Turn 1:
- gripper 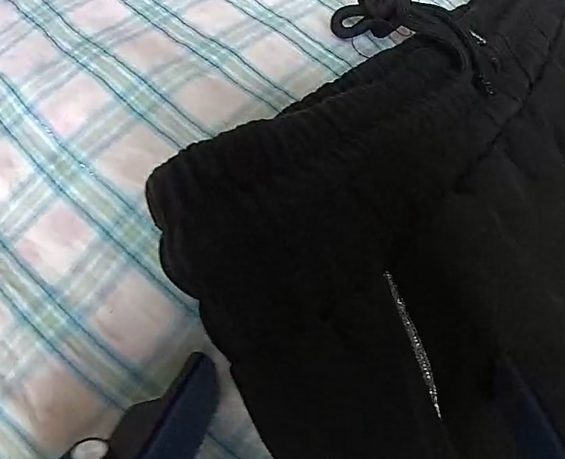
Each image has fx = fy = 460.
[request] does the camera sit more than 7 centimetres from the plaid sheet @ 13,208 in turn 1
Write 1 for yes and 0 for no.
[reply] 1
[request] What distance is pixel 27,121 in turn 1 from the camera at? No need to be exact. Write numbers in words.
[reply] Fourteen centimetres
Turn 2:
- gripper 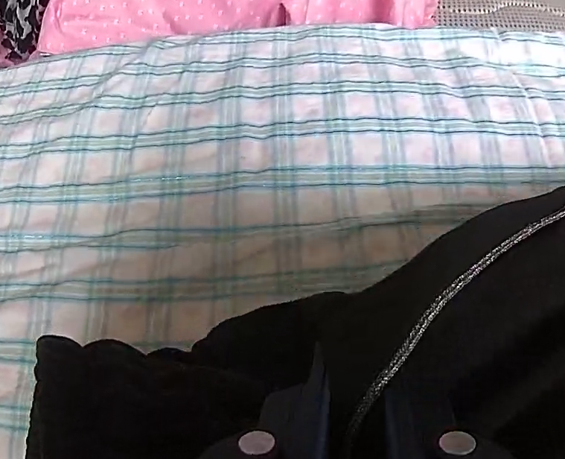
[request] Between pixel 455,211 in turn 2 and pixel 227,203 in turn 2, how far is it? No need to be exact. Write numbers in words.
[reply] Thirteen centimetres
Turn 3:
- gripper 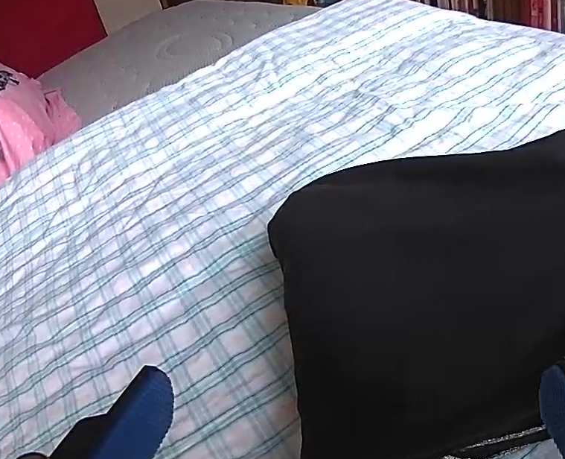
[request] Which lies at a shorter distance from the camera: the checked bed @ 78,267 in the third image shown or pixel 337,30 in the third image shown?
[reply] The checked bed @ 78,267 in the third image shown
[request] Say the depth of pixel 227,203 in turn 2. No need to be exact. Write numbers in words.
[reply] Twenty-five centimetres
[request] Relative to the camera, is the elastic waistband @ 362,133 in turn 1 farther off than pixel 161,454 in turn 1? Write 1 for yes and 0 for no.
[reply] 1
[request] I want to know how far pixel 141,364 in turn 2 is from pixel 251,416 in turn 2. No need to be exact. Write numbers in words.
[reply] Four centimetres
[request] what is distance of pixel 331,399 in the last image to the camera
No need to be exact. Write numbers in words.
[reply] Twenty-two centimetres
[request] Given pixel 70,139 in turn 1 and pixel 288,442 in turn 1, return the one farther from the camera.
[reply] Pixel 70,139 in turn 1
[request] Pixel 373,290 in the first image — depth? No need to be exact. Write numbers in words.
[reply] Twelve centimetres
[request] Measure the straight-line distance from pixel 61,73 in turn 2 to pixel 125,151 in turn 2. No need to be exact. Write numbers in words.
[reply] Twelve centimetres
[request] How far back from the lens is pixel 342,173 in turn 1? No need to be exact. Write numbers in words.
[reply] Thirteen centimetres
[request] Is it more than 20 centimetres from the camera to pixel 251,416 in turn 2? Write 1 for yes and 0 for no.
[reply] 0
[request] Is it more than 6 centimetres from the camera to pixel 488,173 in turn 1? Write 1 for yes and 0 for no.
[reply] 1
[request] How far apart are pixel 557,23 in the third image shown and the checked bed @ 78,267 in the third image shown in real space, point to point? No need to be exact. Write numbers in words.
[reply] Two hundred nineteen centimetres
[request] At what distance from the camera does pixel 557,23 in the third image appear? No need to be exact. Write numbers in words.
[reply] One hundred seventy-one centimetres
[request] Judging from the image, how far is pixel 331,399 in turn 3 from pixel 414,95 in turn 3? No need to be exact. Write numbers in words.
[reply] Forty centimetres
